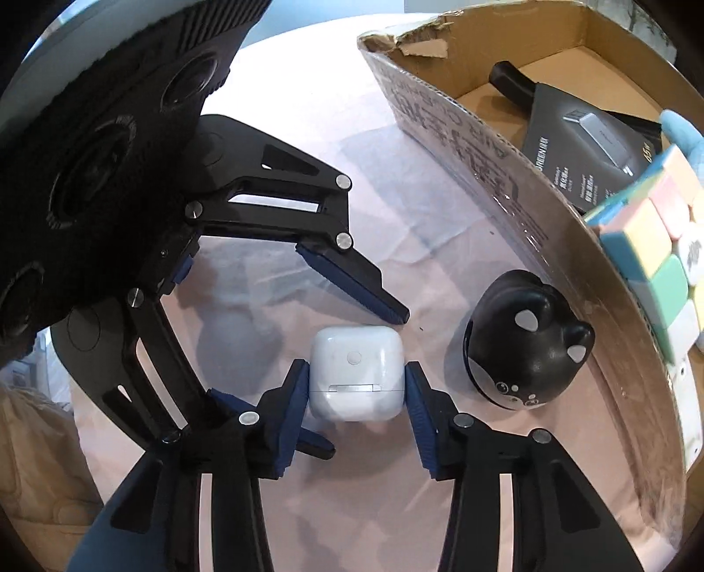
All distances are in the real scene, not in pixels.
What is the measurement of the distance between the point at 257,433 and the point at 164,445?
2.9cm

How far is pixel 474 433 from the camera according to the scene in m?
0.064

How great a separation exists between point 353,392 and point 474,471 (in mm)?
60

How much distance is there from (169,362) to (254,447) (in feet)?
0.132

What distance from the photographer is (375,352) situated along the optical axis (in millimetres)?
108

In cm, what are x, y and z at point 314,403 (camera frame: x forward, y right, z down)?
(10.2, -1.4, 4.4)

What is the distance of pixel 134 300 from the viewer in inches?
2.77

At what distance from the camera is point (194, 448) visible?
0.055m

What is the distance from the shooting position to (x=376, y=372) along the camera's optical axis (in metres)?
0.105

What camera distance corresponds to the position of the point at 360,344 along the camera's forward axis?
110mm

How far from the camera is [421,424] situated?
0.081 metres

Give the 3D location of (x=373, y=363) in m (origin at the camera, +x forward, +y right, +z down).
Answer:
(0.106, 0.010, 0.028)

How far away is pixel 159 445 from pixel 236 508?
0.034 meters

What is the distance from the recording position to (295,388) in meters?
0.092

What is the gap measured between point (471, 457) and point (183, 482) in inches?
2.79

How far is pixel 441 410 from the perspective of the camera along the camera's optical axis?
3.12 inches

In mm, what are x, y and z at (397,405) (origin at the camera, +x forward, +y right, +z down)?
(103, 20, 46)
